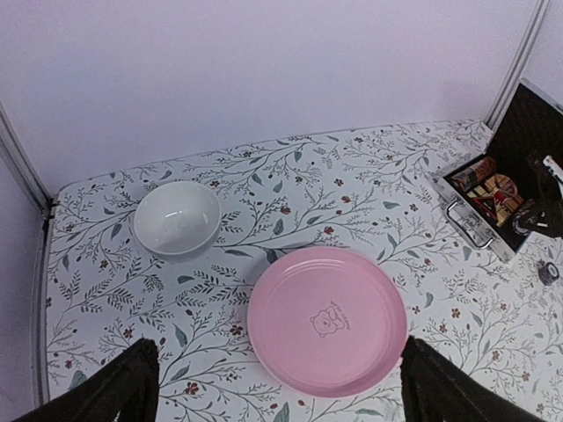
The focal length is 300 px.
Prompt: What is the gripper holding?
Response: Nothing at all

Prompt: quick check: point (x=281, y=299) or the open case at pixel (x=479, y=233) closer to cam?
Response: point (x=281, y=299)

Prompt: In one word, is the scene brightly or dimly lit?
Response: Brightly

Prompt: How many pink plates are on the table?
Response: There is one pink plate on the table.

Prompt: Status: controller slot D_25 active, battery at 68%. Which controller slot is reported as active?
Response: The active controller slot is D_25.

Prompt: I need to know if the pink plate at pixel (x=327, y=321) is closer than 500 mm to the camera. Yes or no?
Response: Yes

